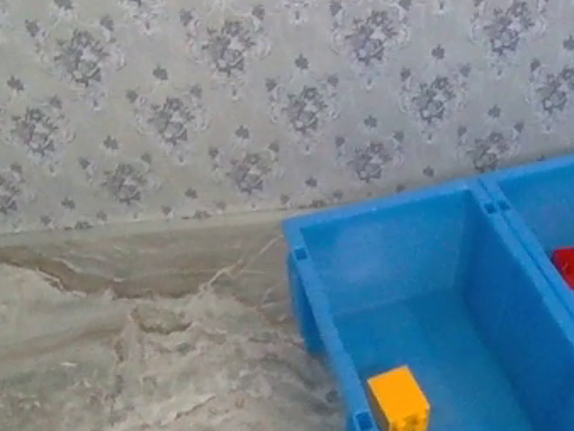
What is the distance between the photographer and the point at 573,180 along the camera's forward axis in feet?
1.685

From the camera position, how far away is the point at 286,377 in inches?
20.34

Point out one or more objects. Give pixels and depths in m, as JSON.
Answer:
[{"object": "single yellow-orange brick", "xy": [398, 403], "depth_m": 0.449}]

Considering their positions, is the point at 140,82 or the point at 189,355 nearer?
the point at 189,355

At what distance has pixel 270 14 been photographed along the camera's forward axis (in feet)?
1.791

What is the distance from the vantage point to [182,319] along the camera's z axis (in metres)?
0.569

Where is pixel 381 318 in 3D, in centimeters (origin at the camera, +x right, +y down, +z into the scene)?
(7.8, 8.5, 54.3)

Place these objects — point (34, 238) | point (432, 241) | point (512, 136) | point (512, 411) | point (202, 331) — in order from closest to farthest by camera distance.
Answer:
point (512, 411), point (432, 241), point (202, 331), point (512, 136), point (34, 238)

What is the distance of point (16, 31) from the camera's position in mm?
551

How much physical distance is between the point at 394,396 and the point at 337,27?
0.297m

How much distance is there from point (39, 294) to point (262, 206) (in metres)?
0.219

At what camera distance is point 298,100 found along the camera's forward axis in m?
0.599

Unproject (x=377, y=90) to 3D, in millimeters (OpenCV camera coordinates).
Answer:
(81, -109, 595)

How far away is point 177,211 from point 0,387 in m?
0.229

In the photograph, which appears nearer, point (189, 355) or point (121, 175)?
point (189, 355)

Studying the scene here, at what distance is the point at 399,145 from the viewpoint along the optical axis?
0.634 meters

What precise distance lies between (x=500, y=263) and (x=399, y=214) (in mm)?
82

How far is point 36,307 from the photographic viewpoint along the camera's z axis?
1.950 ft
